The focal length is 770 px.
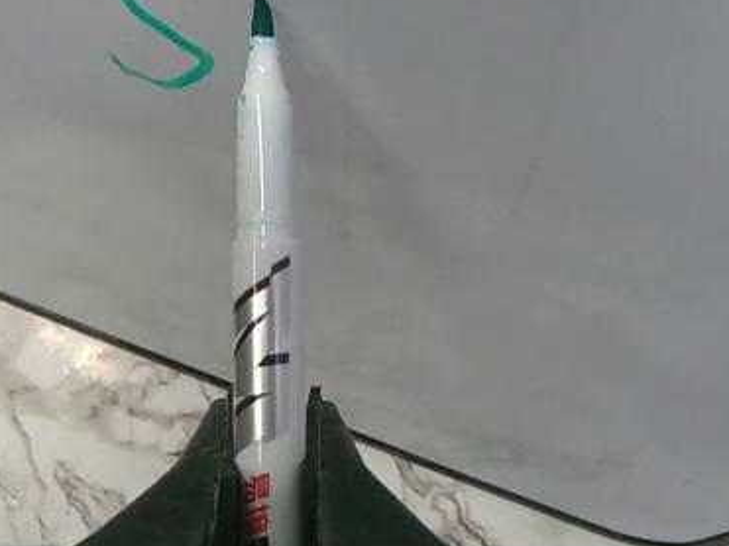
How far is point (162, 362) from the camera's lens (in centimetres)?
27.2

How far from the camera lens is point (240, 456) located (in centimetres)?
10.6

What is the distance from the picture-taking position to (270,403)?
103mm

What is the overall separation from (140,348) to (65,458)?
0.050 m

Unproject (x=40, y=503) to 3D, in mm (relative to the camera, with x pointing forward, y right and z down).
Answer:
(271, -119, 85)

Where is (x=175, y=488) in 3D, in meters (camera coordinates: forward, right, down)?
(0.096, -0.024, 0.028)

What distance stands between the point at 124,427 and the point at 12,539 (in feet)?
0.198

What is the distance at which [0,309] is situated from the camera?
10.81 inches

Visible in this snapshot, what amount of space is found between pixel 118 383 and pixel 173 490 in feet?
0.620

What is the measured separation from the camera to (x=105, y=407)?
0.895ft

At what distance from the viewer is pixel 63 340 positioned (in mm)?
274

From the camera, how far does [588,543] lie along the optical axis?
26.9cm

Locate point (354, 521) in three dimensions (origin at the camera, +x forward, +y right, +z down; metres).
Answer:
(0.087, -0.001, 0.028)

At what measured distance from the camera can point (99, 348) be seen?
27.3 cm

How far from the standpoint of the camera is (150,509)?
8.9 cm
